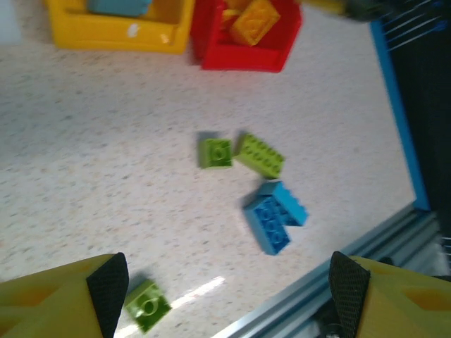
From the camera's view, to catch the blue brick at (263, 218) before it topples sideways into the small green lego at (146, 304), put the support on its left or right side? left
Which way should the gripper drift, right or left, to steer clear of the small green lego at (146, 304)? right
